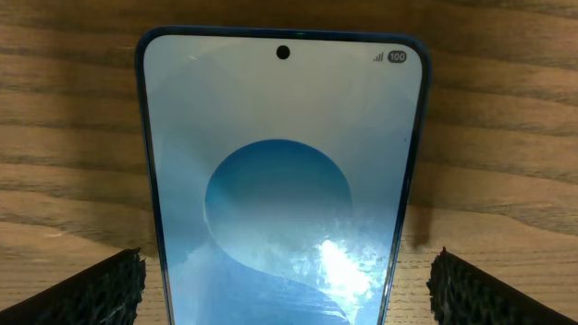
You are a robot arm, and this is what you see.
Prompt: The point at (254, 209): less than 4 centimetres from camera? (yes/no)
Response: No

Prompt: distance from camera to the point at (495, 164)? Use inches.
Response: 3.7 inches

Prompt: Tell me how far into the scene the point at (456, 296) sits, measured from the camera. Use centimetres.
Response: 8.5 centimetres

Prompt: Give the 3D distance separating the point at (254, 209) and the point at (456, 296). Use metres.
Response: 0.063 metres

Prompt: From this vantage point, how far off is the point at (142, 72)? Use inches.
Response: 3.0 inches

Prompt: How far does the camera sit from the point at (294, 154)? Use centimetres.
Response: 8.3 centimetres

